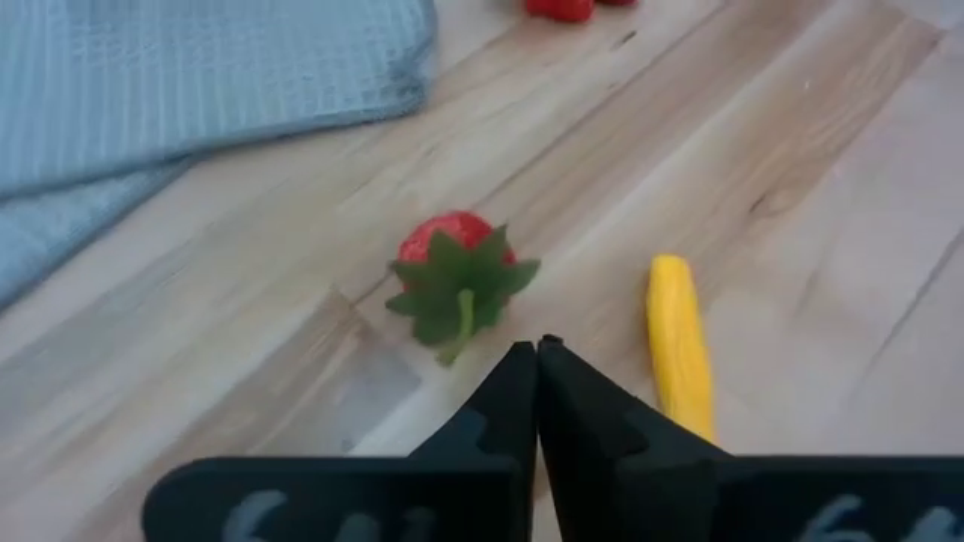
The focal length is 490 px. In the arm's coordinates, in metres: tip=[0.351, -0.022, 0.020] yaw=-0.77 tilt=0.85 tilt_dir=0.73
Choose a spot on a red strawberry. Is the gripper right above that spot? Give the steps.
Red strawberry: at (460, 271)
Spot straight below the gripper: (515, 395)
Error right in the image ≈ -0.017 m
Error up in the image ≈ 0.023 m
Image right, in the arm's axes = (cos(yaw), sin(yaw)) = (cos(-0.77), sin(-0.77)) = (0.718, -0.696)
Image up, in the arm's axes = (-sin(yaw), cos(yaw)) = (0.696, 0.718)
Move = error right × image right + error up × image up = -0.017 × (0.718, -0.696) + 0.023 × (0.696, 0.718) = (0.004, 0.028) m
New position = tip + move = (0.351, -0.022) + (0.004, 0.028) = (0.355, 0.006) m
Length of the move = √(0.004² + 0.028²) = 0.028 m
Lined up (within 0.02 m)? 0.028 ≥ 0.02, so no
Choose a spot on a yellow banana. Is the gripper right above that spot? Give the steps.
Yellow banana: at (678, 339)
Spot straight below the gripper: (515, 395)
Error right in the image ≈ 0.043 m
Error up in the image ≈ 0.013 m
Image right, in the arm's axes = (cos(yaw), sin(yaw)) = (cos(-0.77), sin(-0.77)) = (0.718, -0.696)
Image up, in the arm's axes = (-sin(yaw), cos(yaw)) = (0.696, 0.718)
Move = error right × image right + error up × image up = 0.043 × (0.718, -0.696) + 0.013 × (0.696, 0.718) = (0.040, -0.021) m
New position = tip + move = (0.351, -0.022) + (0.040, -0.021) = (0.391, -0.043) m
Length of the move = √(0.040² + (-0.021)²) = 0.045 m
Lined up (within 0.02 m)? 0.045 ≥ 0.02, so no
